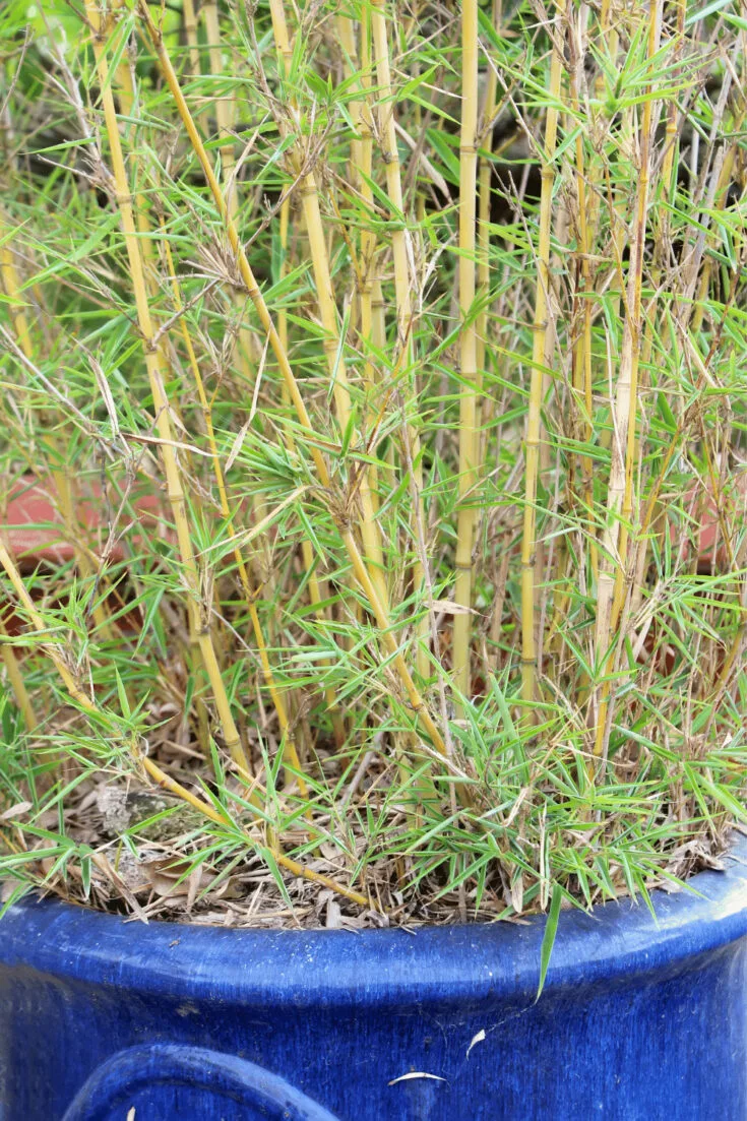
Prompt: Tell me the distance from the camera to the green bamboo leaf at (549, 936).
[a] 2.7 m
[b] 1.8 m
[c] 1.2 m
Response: [c] 1.2 m

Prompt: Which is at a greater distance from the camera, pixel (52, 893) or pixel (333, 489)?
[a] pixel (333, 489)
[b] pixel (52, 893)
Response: [b] pixel (52, 893)

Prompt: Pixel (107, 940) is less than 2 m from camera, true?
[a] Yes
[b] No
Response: [a] Yes

